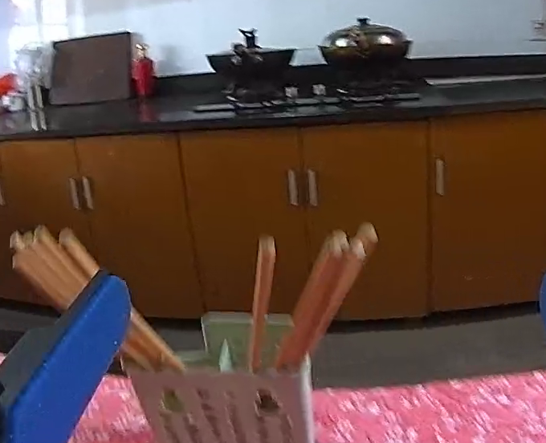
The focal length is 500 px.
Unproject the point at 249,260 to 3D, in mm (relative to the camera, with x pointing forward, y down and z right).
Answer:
(1599, 126, -77)

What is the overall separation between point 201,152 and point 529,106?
997 millimetres

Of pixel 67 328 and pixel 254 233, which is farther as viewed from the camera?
pixel 254 233

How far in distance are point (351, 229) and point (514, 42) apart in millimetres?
1042

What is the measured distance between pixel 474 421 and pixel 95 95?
1.981 metres

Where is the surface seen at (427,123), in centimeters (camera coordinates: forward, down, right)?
(135.5, -27.4, 44.2)

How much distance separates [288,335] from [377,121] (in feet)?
3.829

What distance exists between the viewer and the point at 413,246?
1499mm

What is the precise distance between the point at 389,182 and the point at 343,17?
0.775 meters

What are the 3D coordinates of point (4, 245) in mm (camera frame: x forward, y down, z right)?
(1780, 140, -1072)

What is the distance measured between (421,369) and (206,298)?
29.02 inches

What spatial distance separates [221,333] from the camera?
1.249ft

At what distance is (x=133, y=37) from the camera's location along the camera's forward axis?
195.0 cm

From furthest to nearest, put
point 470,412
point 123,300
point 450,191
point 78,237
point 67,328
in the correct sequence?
point 78,237
point 450,191
point 470,412
point 123,300
point 67,328

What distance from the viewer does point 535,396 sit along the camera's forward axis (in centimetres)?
42.5

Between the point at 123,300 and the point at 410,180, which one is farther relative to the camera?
the point at 410,180

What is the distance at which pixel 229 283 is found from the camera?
5.398 ft

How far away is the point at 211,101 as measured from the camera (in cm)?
170.6

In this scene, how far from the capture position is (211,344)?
38.6cm

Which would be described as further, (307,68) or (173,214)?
(307,68)

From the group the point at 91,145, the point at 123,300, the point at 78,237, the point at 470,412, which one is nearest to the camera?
the point at 123,300

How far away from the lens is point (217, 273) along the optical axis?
1638 millimetres

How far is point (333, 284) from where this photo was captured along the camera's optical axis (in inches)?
10.22
